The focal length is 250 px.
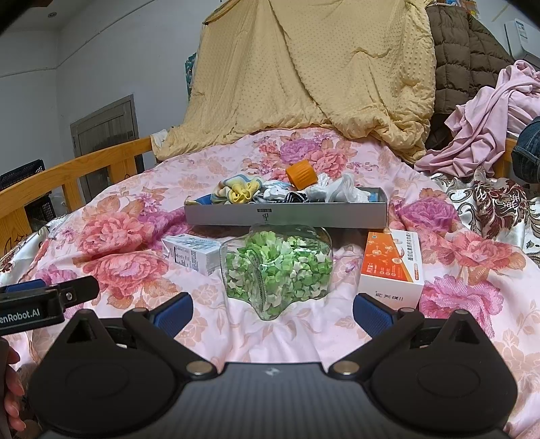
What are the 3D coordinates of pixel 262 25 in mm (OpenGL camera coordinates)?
(-54, 1036, -921)

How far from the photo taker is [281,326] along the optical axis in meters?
0.26

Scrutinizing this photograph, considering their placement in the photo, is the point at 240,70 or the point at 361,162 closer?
the point at 361,162

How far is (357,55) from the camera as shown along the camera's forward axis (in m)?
0.87

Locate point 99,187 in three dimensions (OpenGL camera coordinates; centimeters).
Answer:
(-156.8, 42.2, -183.3)

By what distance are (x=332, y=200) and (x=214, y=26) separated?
139.3cm

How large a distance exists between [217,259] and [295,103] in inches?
30.68

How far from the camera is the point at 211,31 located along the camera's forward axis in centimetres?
105.5

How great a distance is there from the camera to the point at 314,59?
2.972 feet

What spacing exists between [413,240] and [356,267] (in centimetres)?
9.3

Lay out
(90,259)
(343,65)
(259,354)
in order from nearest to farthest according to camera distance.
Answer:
(259,354)
(90,259)
(343,65)

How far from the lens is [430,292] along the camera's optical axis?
0.791 feet

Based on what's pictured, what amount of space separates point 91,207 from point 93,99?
1.86 meters

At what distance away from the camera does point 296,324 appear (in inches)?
10.18

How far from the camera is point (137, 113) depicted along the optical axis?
1.44 metres

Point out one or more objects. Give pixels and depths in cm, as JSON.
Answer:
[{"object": "yellow blanket", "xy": [311, 74], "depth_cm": 89.9}, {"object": "orange-white box", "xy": [393, 265], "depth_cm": 26.9}, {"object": "grey shallow box", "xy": [287, 214], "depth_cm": 37.4}, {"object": "white-blue carton", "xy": [194, 252], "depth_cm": 34.8}, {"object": "orange cap", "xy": [300, 174], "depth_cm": 40.6}]

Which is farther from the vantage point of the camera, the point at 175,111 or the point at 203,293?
the point at 175,111

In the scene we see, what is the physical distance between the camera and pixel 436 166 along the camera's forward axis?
0.54m
